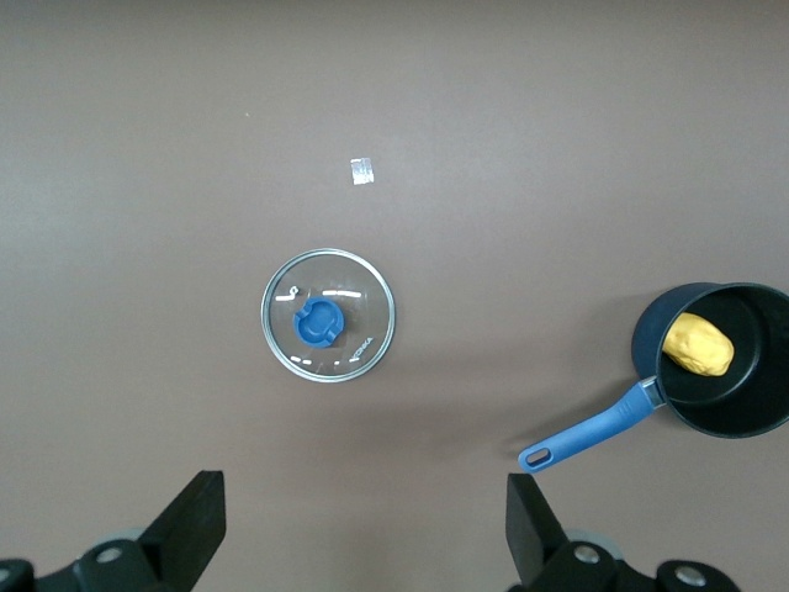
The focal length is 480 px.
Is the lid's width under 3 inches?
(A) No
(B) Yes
A
